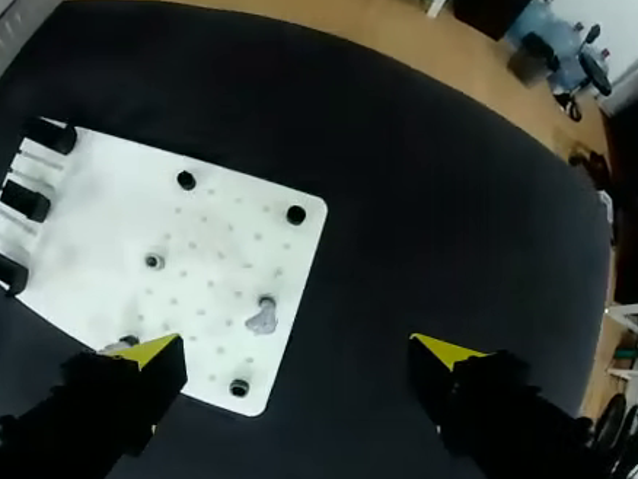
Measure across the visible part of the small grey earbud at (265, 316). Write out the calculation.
True size ≈ 2.1 cm
Edge pixels: (255, 334), (275, 303)
Apparent size = √((275 - 255)² + (334 - 303)²) = 37 px
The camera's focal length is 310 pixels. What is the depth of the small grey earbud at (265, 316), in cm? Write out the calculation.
Depth = focal length × true size / apparent size = 310 × 2.1 / 37 = 17.6 cm
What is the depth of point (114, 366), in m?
0.07
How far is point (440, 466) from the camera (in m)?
0.19
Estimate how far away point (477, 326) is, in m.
0.22
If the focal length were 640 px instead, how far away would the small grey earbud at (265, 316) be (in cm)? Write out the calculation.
Depth = focal length × true size / apparent size = 640 × 2.1 / 37 = 36.3 cm
